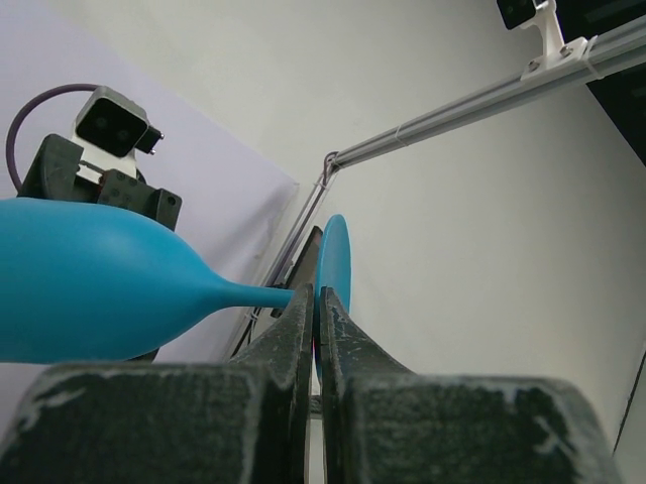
[request] camera to the spot at pixel (547, 283) distance pls
[m] Leave out the unit.
[reply] 1.80
[request] Is the spot at pixel (375, 253) set back farther from the camera than the spot at pixel (631, 175)? (Y/N)
[reply] N
[request] Find the distance between the spot at pixel (270, 48) and the spot at pixel (450, 311). [m] Leave out the unit.
[reply] 1.07
[request] What is the distance between the camera and the spot at pixel (270, 48)? [m] Leave out the unit.
[reply] 1.09
